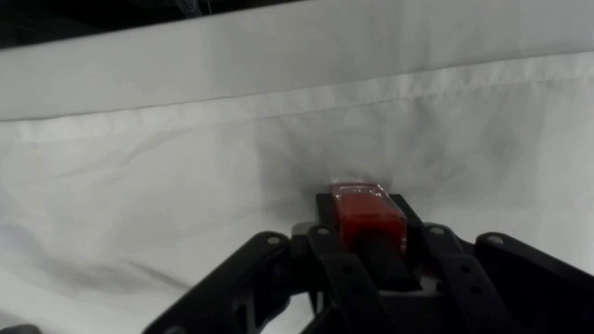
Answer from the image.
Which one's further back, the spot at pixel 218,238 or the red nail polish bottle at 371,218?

the spot at pixel 218,238

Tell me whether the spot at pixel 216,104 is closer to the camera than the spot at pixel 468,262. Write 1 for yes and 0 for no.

0

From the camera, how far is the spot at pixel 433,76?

6.4in

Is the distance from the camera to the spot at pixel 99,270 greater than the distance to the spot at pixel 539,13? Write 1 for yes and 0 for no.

1

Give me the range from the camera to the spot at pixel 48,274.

7.3in

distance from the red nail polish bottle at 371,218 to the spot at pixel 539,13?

4.9in

